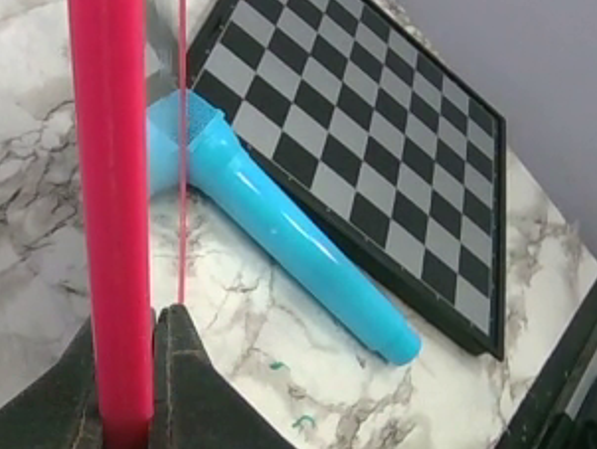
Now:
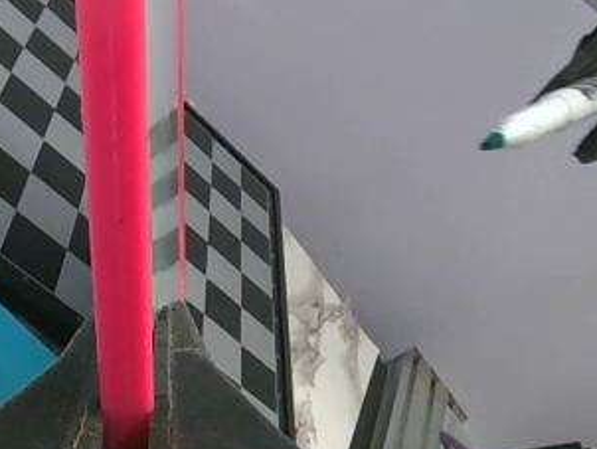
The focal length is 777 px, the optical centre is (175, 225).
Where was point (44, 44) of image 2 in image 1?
[300, 1]
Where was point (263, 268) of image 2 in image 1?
[486, 184]
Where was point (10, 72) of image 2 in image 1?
[275, 26]
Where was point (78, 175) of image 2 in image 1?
[327, 104]
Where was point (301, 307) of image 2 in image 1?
[522, 221]
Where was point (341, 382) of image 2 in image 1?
[558, 287]
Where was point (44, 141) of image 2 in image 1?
[302, 78]
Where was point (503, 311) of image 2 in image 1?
out of view
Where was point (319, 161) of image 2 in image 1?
[550, 93]
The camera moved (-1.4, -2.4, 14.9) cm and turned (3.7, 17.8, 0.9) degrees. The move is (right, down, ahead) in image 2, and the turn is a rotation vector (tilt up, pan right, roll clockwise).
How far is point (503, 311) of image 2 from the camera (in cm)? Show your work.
In image 1: out of view, so can't triangulate
Depth ≈ 73.5 cm
